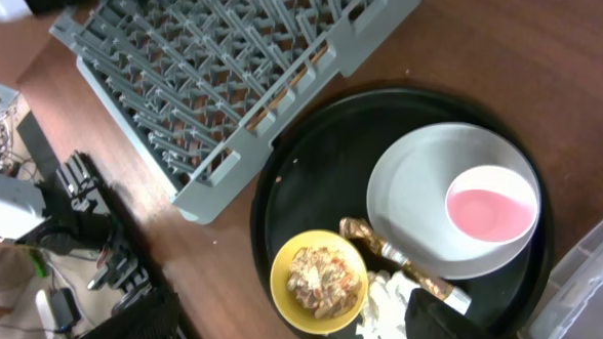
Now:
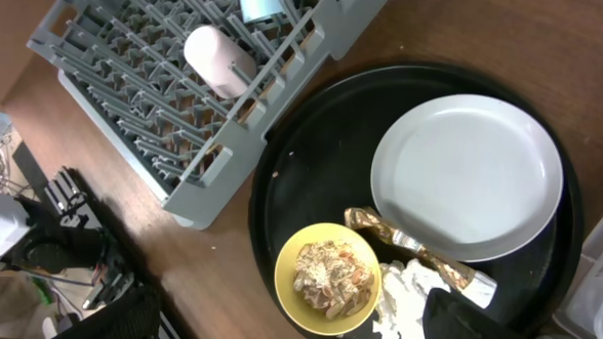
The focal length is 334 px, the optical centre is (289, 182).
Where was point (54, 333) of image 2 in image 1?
[47, 307]
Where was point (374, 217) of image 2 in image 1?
[367, 229]
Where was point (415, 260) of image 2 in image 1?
[400, 272]
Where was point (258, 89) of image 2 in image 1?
[270, 99]
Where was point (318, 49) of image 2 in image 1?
[329, 67]
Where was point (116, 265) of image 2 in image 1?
[121, 250]
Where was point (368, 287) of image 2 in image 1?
[355, 292]
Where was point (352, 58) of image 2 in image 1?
[360, 76]
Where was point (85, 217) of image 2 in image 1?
[94, 202]
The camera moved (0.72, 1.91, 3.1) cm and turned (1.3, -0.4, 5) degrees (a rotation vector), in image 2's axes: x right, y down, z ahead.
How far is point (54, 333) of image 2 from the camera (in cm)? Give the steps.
In image 1: (47, 307)
Lens distortion: small
Without the rotation = (47, 307) rotated by (-1.3, 0.4, -5) degrees = (60, 336)
Shift in x = 60 - 54 = 6 px, too small to triangulate
Estimated depth ≈ 156.5 cm
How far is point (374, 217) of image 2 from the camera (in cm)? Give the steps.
In image 1: (367, 229)
Lens distortion: small
Without the rotation = (367, 229) rotated by (-1.3, 0.4, -5) degrees = (374, 230)
Shift in y = 230 - 217 = 13 px
Pixels from centre = 230 - 182 = 48 px
Depth = (focal length * move down - pixels from centre * move ahead) / shift = (334 * 1.91 - 48 * 3.1) / 13 = (637.94 - 148.8) / 13 = 489.14 / 13 = 37.6 cm
